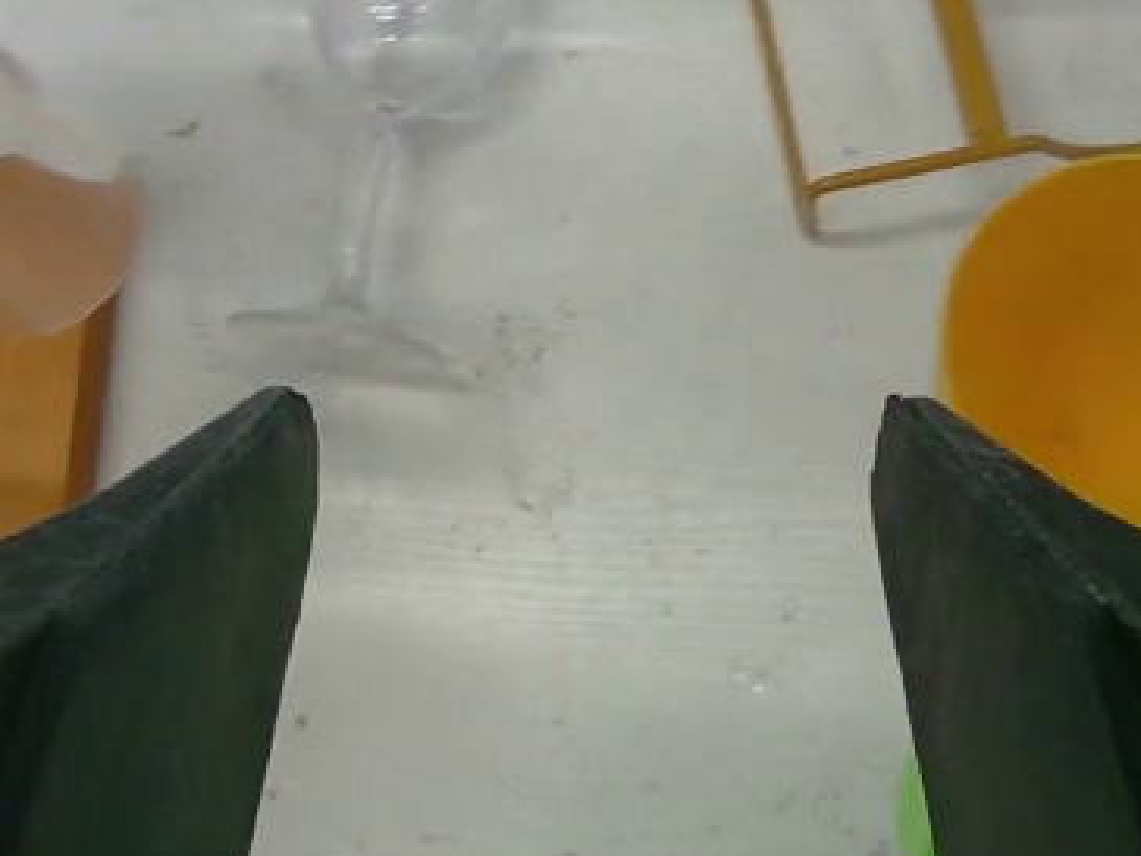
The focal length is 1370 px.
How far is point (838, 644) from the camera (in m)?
0.411
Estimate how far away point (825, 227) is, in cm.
45.3
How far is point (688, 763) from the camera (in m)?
0.406
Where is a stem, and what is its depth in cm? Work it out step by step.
Location: (365, 192)
Endpoints: (340, 305), (384, 116)
Apparent size = √((384 - 340)² + (305 - 116)²) = 194 px
Real size ≈ 7.0 cm
Depth = focal length · real size / apparent size = 1370 · 7.0 / 194 = 49.4 cm
